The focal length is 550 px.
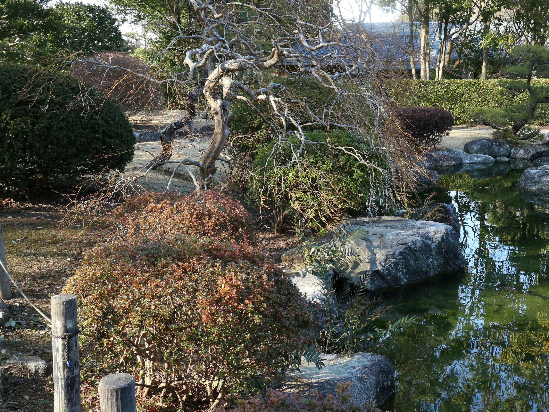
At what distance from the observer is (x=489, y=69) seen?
25129mm

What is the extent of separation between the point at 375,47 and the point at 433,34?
23.9m

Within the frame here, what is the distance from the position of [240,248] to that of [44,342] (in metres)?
1.76

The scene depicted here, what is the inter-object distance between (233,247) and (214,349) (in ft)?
2.63

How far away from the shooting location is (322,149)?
7.41m

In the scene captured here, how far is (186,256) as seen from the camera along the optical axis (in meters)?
3.58

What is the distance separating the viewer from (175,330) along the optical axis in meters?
3.17

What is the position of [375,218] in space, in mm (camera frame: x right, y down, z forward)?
(1306, 164, 6996)

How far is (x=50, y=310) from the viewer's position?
4728 millimetres

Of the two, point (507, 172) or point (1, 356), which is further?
point (507, 172)

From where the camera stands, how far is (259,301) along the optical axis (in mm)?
3266

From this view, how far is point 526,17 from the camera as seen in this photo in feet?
70.4

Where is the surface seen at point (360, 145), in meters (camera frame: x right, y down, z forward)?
(1.13, -0.79, 7.03)

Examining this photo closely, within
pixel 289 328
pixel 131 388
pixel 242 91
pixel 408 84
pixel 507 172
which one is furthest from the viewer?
pixel 408 84

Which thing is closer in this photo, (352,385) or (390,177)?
(352,385)

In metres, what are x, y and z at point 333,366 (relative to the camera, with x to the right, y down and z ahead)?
(0.44, 1.18, 4.05)

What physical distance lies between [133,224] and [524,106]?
47.3ft

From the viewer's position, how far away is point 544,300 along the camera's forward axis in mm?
5835

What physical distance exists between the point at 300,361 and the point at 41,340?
2006 mm

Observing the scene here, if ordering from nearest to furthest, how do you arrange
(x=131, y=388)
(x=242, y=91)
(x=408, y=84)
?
1. (x=131, y=388)
2. (x=242, y=91)
3. (x=408, y=84)

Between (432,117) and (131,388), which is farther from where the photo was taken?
(432,117)

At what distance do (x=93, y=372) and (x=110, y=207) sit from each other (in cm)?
434

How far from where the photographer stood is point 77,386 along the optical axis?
2.88m
